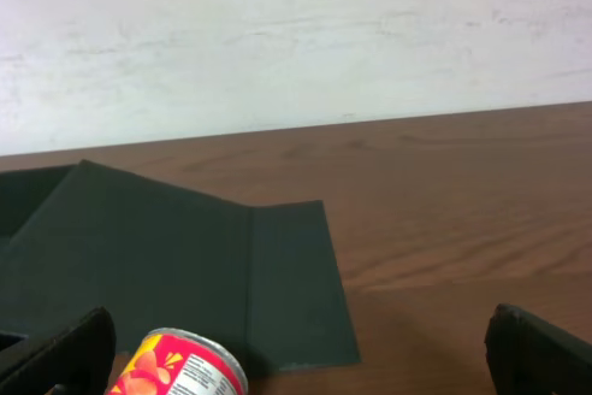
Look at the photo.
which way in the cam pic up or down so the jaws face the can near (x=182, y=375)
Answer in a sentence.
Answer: I'd say down.
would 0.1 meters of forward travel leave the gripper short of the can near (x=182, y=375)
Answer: No.
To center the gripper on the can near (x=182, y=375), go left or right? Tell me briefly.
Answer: Left.
